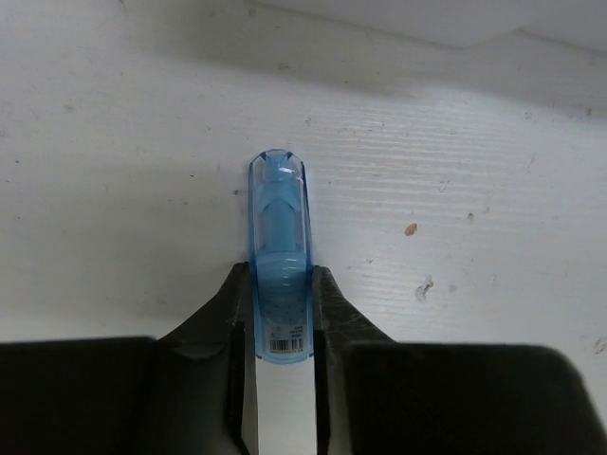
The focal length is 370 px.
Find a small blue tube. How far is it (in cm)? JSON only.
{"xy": [278, 209], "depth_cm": 13.1}
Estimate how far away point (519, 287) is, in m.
0.157
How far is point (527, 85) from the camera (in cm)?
13.3
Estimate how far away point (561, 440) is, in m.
0.029
